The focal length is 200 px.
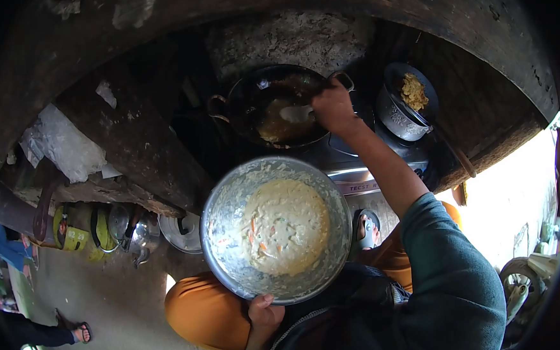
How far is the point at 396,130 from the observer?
19.55 inches

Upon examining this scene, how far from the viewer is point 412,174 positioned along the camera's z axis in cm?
25.0

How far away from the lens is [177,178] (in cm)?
25.4

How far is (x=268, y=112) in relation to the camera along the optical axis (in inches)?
20.85

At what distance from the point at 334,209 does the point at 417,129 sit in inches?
14.29

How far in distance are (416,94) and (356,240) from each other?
0.50 m

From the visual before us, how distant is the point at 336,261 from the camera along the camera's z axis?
281 mm

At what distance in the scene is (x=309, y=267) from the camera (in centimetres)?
32.0

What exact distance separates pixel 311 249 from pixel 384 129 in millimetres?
429

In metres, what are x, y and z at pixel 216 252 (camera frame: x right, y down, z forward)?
(-0.095, 0.118, 0.272)

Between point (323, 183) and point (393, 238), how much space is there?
0.20 m

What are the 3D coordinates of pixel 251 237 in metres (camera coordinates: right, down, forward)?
(-0.050, 0.113, 0.342)

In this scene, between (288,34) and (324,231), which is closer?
(324,231)

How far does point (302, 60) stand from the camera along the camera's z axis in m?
0.63

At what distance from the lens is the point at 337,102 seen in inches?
12.02

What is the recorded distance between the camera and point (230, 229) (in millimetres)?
338

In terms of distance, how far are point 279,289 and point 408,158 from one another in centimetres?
53.2

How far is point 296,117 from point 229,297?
0.42 meters

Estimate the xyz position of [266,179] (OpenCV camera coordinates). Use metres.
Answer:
(-0.026, 0.009, 0.372)
